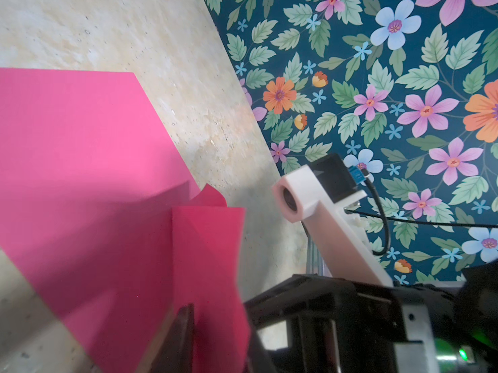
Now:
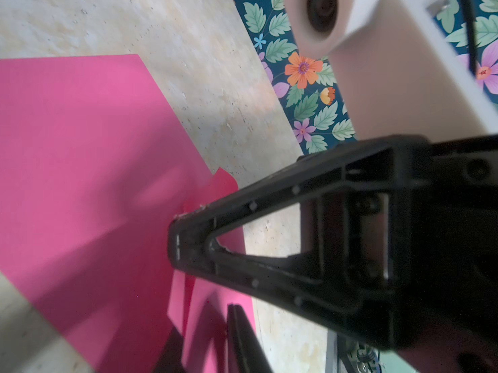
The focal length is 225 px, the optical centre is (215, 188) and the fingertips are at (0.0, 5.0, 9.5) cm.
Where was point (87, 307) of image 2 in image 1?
[83, 296]
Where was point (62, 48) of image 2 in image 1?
[68, 62]
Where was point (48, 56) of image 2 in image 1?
[56, 68]
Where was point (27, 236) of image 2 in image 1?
[33, 227]
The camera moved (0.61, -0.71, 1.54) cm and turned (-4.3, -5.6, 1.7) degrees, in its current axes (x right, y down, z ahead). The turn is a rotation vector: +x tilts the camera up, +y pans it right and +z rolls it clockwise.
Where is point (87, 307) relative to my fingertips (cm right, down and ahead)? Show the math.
In image 1: (83, 296)
Lens distortion: small
Without the rotation = (83, 296) rotated by (4.3, 5.6, -1.7) degrees = (117, 275)
Disparity in y = 275 - 307 = -32 px
Pixels from centre = 275 - 188 = 87 px
Depth = (focal length · move down - pixels from centre · move ahead) / disparity = (225 · (-0.71) - 87 · 1.54) / (-32) = (-159.75 - 133.98) / (-32) = -293.73 / (-32) = 9.2 cm
Right of the camera ≈ -5.2 cm
Down from the camera ≈ 4.6 cm
From the fingertips = (right, down, depth) - fingertips = (-5.2, 4.6, 9.2) - (0.0, 5.0, 9.5) = (-5.2, -0.4, -0.3) cm
Between the fingers? no
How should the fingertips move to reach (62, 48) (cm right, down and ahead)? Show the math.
In image 1: (68, 62)
Lens distortion: small
Without the rotation = (68, 62) rotated by (4.3, 5.6, -1.7) degrees = (88, 51)
Disparity in x = 88 - 62 = 26 px
Pixels from centre = 88 - 215 = -127 px
Depth = (focal length · move right - pixels from centre · move ahead) / disparity = (225 · 0.61 - (-127) · 1.54) / 26 = (137.25 - (-195.58)) / 26 = 332.83 / 26 = 12.8 cm
Right of the camera ≈ -8.7 cm
Down from the camera ≈ -7.5 cm
From the fingertips = (right, down, depth) - fingertips = (-8.7, -7.5, 12.8) - (0.0, 5.0, 9.5) = (-8.7, -12.5, 3.3) cm
Between the fingers? no
